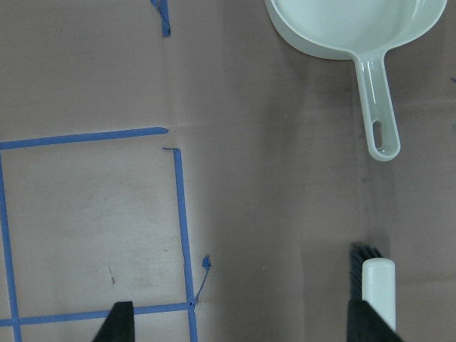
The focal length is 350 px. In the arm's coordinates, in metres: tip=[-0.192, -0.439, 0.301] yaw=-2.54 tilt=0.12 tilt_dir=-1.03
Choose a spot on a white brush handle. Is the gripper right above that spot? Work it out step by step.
White brush handle: at (377, 269)
Going straight down, the gripper lands at: (226, 227)
Gap right in the image ≈ 0.174 m
Gap up in the image ≈ -0.047 m
Image right, in the arm's axes = (cos(yaw), sin(yaw)) = (cos(-2.54), sin(-2.54)) = (-0.824, -0.566)
Image up, in the arm's axes = (-sin(yaw), cos(yaw)) = (0.566, -0.824)
Move = gap right × image right + gap up × image up = 0.174 × (-0.824, -0.566) + (-0.047) × (0.566, -0.824) = (-0.170, -0.060) m
Target = tip + move = (-0.192, -0.439) + (-0.170, -0.060) = (-0.362, -0.499) m
Distance to move = √((-0.170)² + (-0.060)²) = 0.180 m
Lined up (within 0.02 m)? 0.180 ≥ 0.02, so no
